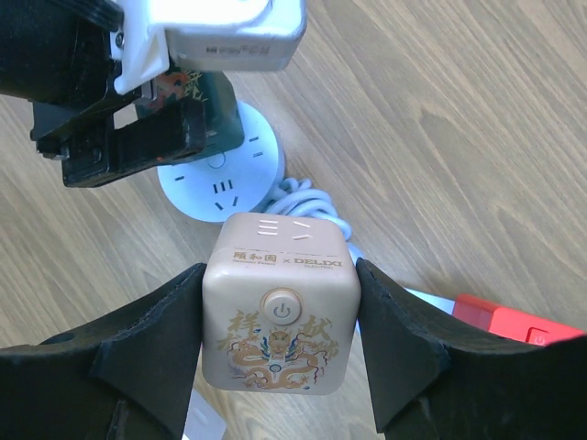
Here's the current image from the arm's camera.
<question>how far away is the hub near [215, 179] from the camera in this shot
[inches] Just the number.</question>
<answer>11.1</answer>
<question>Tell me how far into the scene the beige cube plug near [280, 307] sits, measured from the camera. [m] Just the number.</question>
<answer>0.123</answer>
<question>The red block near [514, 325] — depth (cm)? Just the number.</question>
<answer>22.0</answer>
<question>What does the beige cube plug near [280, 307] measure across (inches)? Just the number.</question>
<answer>2.1</answer>
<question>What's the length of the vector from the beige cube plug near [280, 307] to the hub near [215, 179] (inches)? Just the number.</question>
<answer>7.1</answer>
